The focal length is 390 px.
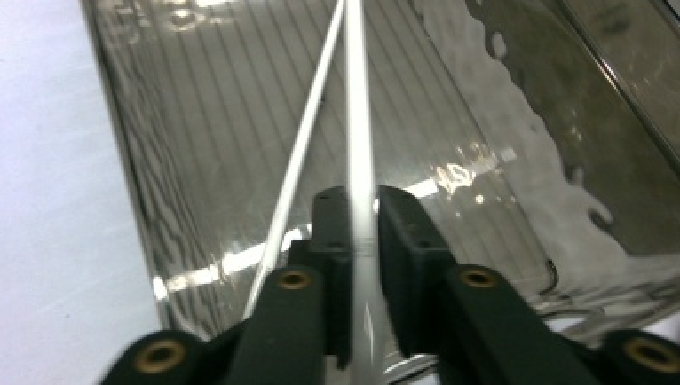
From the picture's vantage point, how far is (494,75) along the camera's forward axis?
18.0cm

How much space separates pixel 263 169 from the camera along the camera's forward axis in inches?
7.16

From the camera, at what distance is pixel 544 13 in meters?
0.14

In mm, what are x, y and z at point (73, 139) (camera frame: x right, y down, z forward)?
(-127, -25, 178)

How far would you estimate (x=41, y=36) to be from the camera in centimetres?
19.2

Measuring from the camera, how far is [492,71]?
18.0cm

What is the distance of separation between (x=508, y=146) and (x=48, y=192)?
0.716ft

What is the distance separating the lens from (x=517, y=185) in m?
0.19

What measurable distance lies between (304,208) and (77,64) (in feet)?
0.45

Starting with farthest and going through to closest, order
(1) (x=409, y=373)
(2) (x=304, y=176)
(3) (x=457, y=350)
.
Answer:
(2) (x=304, y=176) > (1) (x=409, y=373) > (3) (x=457, y=350)

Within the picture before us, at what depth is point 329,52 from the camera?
0.672 ft

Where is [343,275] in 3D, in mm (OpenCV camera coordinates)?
(1, 17, 78)

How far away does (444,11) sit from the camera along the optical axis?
197 millimetres

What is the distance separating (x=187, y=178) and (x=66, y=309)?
7.3 cm

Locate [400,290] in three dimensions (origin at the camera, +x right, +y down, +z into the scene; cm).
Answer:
(1.3, 2.1, 8.1)

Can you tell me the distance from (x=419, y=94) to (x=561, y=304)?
0.12 m

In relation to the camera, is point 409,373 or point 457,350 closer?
point 457,350

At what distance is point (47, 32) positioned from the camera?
193mm

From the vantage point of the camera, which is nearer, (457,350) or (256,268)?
(457,350)

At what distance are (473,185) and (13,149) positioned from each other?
0.720ft

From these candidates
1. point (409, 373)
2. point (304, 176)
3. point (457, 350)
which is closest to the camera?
point (457, 350)

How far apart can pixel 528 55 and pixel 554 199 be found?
75 millimetres

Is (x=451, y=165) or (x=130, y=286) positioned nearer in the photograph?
(x=130, y=286)
